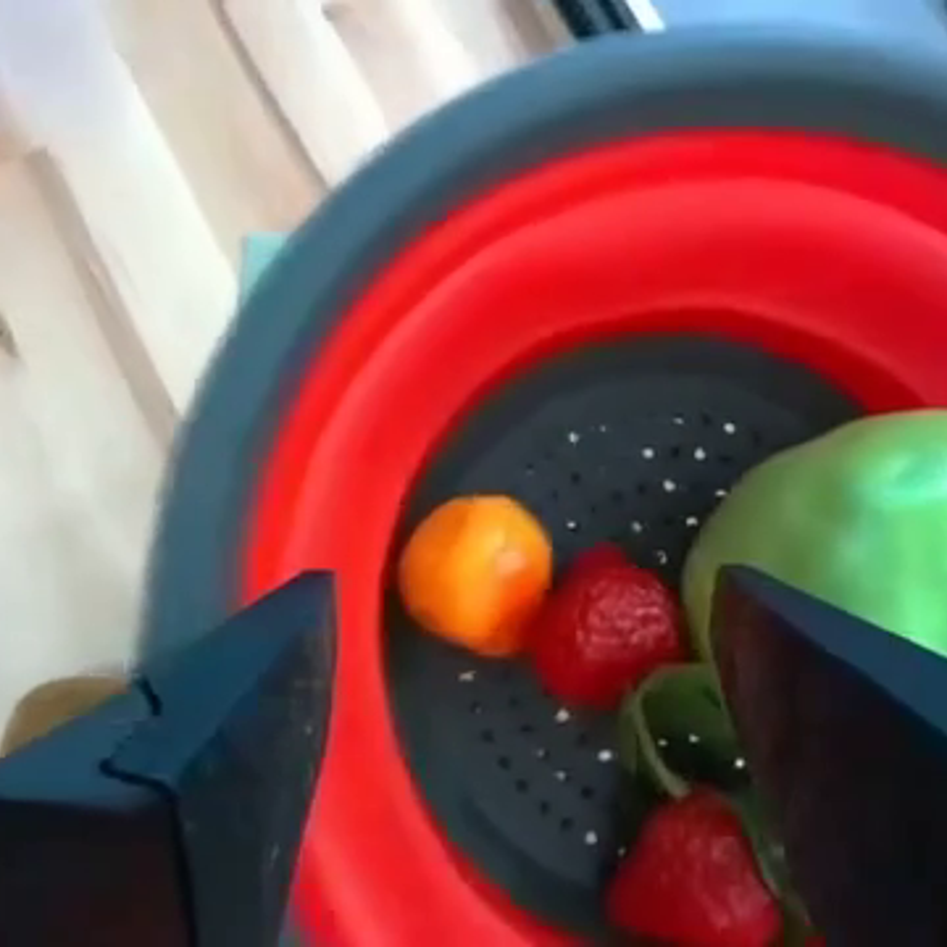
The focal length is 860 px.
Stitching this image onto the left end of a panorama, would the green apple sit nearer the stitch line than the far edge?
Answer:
yes
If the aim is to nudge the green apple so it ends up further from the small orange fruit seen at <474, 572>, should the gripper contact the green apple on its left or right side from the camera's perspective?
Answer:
left
